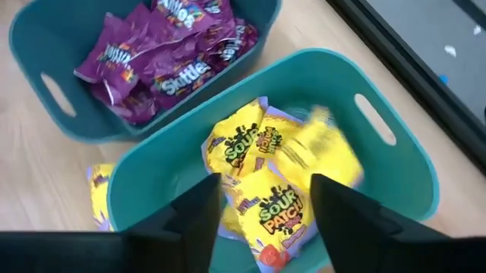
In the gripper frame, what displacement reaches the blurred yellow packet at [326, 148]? 5.7 cm to the right, then 2.2 cm down, then 8.8 cm forward
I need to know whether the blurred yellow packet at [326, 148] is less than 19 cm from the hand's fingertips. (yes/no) Yes
